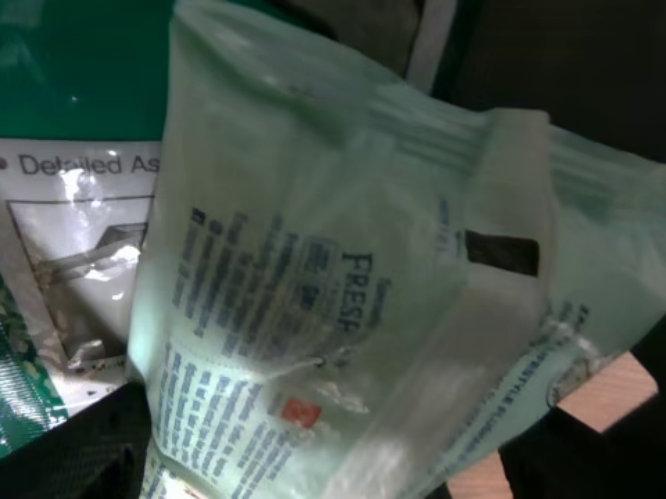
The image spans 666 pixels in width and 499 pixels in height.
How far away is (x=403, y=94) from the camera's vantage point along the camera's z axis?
0.224 feet

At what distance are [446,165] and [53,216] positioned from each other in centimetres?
6.0

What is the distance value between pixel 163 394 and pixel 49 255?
30mm

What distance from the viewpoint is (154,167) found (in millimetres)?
65

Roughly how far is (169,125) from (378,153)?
30 millimetres

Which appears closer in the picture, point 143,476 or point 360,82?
point 360,82

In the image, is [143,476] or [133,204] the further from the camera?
[143,476]

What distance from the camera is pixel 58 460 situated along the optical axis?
0.225ft

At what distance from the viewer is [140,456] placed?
0.09 m

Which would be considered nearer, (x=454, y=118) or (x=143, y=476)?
(x=454, y=118)

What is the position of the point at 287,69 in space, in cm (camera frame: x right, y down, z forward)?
(-0.6, -2.5, 6.2)

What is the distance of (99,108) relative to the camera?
5.9 centimetres

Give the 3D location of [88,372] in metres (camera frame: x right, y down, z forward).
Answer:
(-0.050, 0.025, 0.089)

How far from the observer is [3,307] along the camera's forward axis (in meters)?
0.08

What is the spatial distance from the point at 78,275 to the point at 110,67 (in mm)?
36

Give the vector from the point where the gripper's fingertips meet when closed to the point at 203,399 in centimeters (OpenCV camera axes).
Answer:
(-1.8, -0.9, -2.0)

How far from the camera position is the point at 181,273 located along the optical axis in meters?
0.07

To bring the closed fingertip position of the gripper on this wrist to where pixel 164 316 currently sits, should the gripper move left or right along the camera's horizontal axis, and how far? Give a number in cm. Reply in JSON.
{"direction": "left", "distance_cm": 2.4}

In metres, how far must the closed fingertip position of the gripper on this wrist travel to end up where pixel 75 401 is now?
0.05

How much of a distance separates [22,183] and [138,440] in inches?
2.09

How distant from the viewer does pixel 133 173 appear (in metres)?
0.07

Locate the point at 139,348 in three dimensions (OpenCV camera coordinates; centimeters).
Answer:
(-3.5, 1.8, 8.0)

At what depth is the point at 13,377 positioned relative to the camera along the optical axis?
0.286ft

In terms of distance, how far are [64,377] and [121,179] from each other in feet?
0.17
